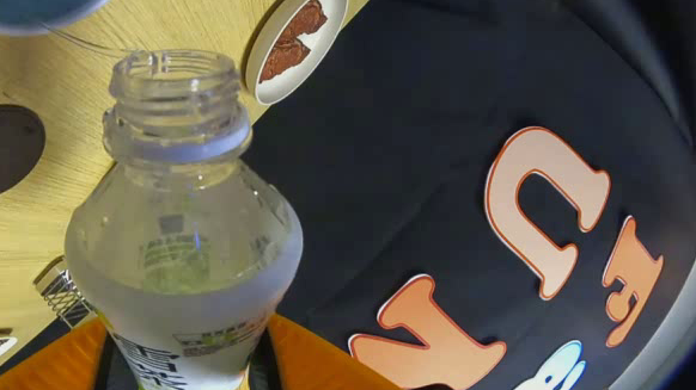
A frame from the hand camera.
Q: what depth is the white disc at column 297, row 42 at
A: 48.6 cm
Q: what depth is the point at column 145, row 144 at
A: 6.8 cm
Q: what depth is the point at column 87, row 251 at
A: 7.5 cm
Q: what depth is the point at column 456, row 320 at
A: 62.1 cm
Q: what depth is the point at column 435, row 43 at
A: 73.9 cm
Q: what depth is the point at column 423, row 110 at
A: 69.6 cm
